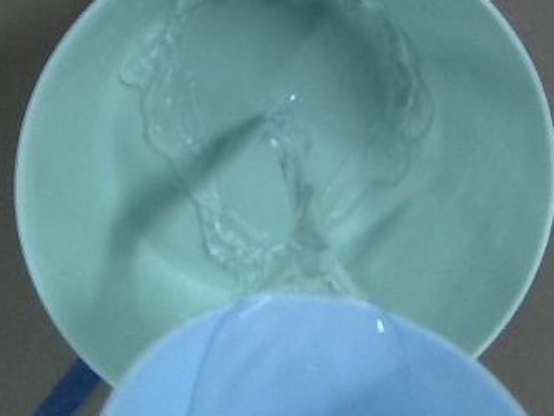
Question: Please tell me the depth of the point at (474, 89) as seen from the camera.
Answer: 18.2cm

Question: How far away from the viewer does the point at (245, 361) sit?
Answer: 16.8cm

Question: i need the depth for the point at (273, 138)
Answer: 20.2cm

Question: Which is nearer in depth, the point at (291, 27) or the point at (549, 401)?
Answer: The point at (291, 27)

